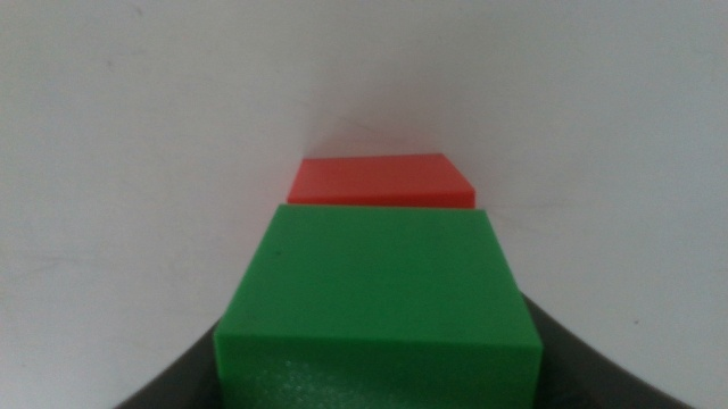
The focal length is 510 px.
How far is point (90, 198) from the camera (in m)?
0.181
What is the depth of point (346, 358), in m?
0.082
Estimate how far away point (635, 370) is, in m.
0.207
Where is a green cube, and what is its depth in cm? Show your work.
Pixel: (379, 298)
Endpoints: (229, 307), (526, 307)
Apparent span = 526 - 229 = 297 px
True span: about 5.3 cm
Depth = focal length * true span / apparent span = 510 * 5.3 / 297 = 9.1 cm
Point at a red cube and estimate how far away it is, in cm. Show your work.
Pixel: (381, 181)
Endpoints: (295, 177), (468, 181)
Apparent span = sqrt((468 - 295)^2 + (181 - 177)^2) = 173 px
True span: about 5.5 cm
Depth = focal length * true span / apparent span = 510 * 5.5 / 173 = 16.2 cm
